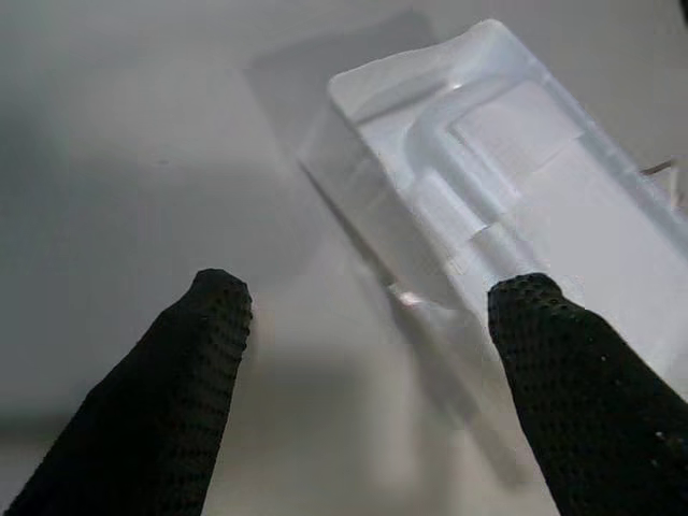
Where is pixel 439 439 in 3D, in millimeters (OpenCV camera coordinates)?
(28, 55, 125)

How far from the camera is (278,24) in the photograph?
0.471 ft

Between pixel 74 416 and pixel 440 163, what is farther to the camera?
pixel 440 163

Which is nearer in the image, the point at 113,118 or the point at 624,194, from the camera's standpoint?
the point at 113,118

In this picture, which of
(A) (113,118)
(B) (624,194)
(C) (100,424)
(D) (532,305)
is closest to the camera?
(C) (100,424)

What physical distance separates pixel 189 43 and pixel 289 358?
3.77 inches

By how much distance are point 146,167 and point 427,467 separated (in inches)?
4.39

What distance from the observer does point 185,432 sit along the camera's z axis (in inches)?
2.55

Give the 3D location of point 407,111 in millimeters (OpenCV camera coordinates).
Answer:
(21, -44, 137)

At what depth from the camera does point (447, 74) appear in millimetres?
146

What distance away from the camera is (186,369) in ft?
0.22

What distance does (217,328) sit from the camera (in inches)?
3.12

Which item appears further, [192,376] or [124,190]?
[124,190]

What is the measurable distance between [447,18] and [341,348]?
0.15 m

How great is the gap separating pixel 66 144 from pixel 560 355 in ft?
0.39

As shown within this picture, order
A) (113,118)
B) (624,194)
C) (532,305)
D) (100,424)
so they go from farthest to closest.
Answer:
1. (624,194)
2. (113,118)
3. (532,305)
4. (100,424)

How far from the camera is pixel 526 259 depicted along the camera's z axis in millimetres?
124

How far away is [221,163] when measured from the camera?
0.12 m

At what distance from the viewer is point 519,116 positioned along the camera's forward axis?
0.481 ft

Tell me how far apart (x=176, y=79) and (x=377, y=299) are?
8.6 cm

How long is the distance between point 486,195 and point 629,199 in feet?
0.23

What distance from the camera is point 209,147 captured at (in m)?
0.12

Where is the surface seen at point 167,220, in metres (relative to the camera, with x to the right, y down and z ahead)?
(-0.045, -0.008, 0.112)
